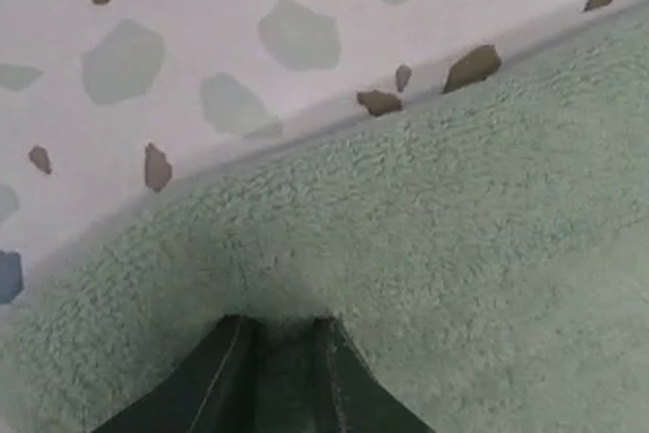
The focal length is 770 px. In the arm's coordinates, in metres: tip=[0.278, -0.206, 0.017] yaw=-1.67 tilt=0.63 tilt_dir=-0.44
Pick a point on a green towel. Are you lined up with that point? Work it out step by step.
Green towel: at (638, 259)
Going straight down, the gripper lands at: (280, 334)
Error right in the image ≈ 0.077 m
Error up in the image ≈ 0.010 m
Image right, in the arm's axes = (cos(yaw), sin(yaw)) = (cos(-1.67), sin(-1.67)) = (-0.099, -0.995)
Image up, in the arm's axes = (-sin(yaw), cos(yaw)) = (0.995, -0.099)
Move = error right · image right + error up · image up = 0.077 · (-0.099, -0.995) + 0.010 · (0.995, -0.099) = (0.002, -0.078) m
Goal = tip + move = (0.278, -0.206) + (0.002, -0.078) = (0.280, -0.284) m
Distance to move = √(0.002² + (-0.078)²) = 0.078 m
Lined up (within 0.02 m)? 0.078 ≥ 0.02, so no
